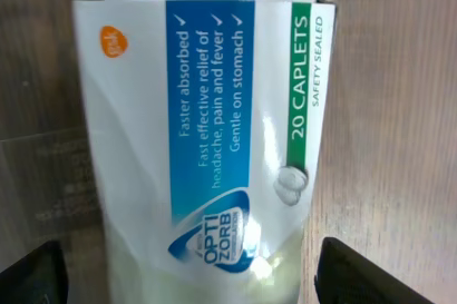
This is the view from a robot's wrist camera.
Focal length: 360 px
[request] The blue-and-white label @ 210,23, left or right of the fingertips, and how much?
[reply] Right: 0.3 cm.
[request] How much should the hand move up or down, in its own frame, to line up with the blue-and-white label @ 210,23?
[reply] Up: 6.2 cm.
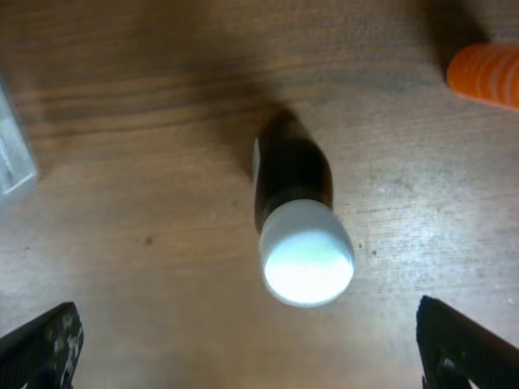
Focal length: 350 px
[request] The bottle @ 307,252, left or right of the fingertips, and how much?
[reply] Right: 2.2 cm.
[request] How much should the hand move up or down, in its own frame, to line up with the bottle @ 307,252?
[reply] Up: 1.0 cm.
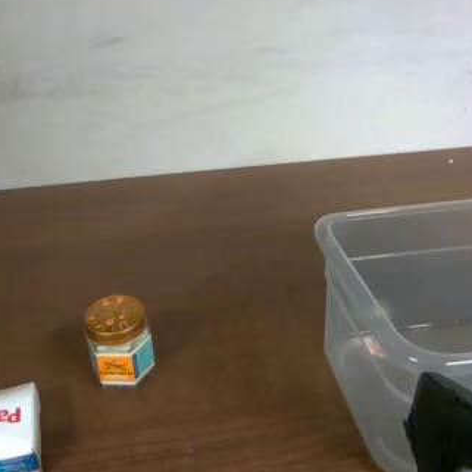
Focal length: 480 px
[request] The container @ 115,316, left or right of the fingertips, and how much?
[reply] Left: 4.3 cm.
